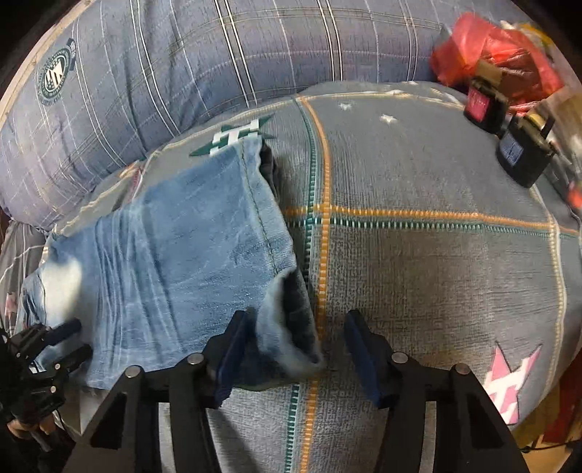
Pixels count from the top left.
(1) What distance separates point (319, 234) from the camera in centimeters?
Solution: around 14.1 centimeters
(2) Please give distance of point (311, 383) from point (271, 250). Use centimeters.
Solution: around 7.8 centimeters
(3) Is the distance from the camera to point (193, 368) greater than the distance to point (172, 347)? Return a boolean.
Solution: false
(4) Which is closer: point (234, 120), point (311, 383)?
Solution: point (311, 383)
(5) Would you say point (158, 309) sits under 22 centimeters away from the camera? Return a boolean.
Solution: true
(6) What's the camera depth reading for point (271, 250) in centimeters?
Solution: around 12.2 centimeters
